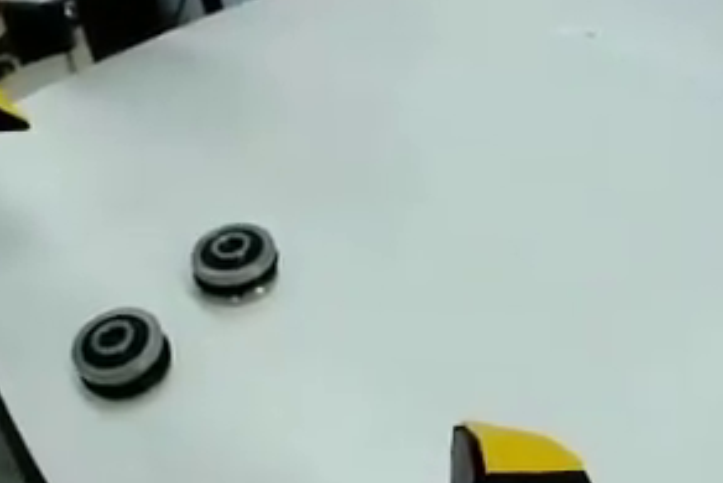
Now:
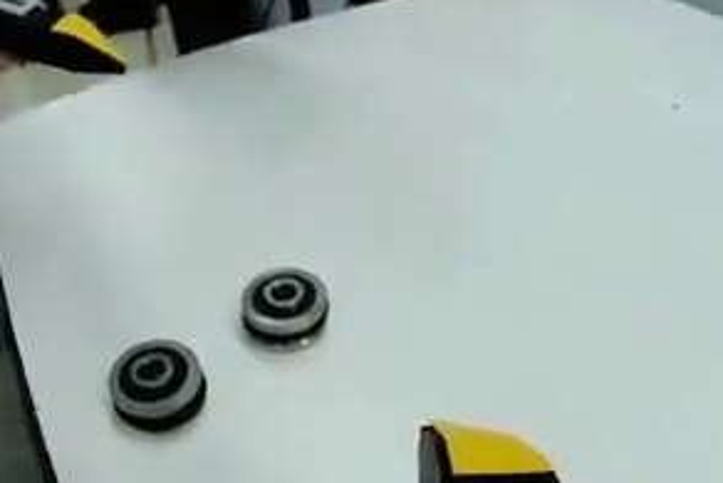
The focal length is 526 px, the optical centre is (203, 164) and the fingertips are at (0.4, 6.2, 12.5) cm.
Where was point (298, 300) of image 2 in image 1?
[245, 250]
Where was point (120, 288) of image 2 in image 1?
[70, 271]
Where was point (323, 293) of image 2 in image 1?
[270, 243]
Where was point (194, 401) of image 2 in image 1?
[159, 363]
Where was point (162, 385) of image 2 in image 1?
[124, 350]
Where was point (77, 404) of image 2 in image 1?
[43, 386]
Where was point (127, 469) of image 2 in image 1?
[102, 439]
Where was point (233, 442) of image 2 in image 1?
[202, 401]
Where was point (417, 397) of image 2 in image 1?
[381, 347]
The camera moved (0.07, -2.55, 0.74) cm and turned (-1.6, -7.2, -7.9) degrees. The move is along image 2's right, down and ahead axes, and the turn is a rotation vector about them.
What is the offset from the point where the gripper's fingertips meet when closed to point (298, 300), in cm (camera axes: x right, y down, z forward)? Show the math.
Same point in image 1: (245, 250)
Lens distortion: too large to triangulate
Estimated depth ≈ 24.1 cm
Right of the camera ≈ 4.5 cm
Down from the camera ≈ 6.5 cm
From the fingertips = (right, down, depth) - fingertips = (4.5, 6.5, 24.1) - (0.4, 6.2, 12.5) = (4.1, 0.3, 11.6) cm
Would closing now pinch that exact spot? no
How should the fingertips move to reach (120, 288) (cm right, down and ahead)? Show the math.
Same point in image 1: (70, 271)
Lens distortion: small
Without the rotation = (70, 271) rotated by (1.6, 7.2, 7.9) degrees = (127, 239)
Shift in y = 239 - 288 = -49 px
Pixels from centre = 239 - 164 = 75 px
Depth = (focal length × move down - pixels from centre × move ahead) / shift = (526 × (-2.55) - 75 × 0.74) / (-49) = (-1341.3 - 55.5) / (-49) = -1396.8 / (-49) = 28.5 cm
Right of the camera ≈ -4.7 cm
Down from the camera ≈ 6.9 cm
From the fingertips = (right, down, depth) - fingertips = (-4.7, 6.9, 28.5) - (0.4, 6.2, 12.5) = (-5.1, 0.7, 16.0) cm
Would closing now pinch that exact spot? no
